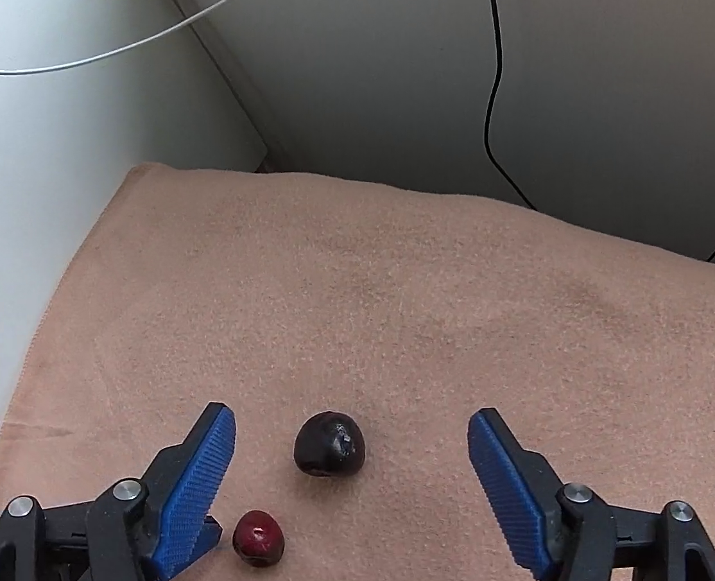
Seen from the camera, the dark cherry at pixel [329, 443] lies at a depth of 13 cm.
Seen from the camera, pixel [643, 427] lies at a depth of 12 cm.
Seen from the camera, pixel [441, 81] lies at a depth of 27 cm.
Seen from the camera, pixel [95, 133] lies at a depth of 25 cm.
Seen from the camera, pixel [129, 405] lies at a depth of 19 cm.
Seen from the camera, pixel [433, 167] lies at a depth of 36 cm.
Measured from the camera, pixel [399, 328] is 17 cm away.
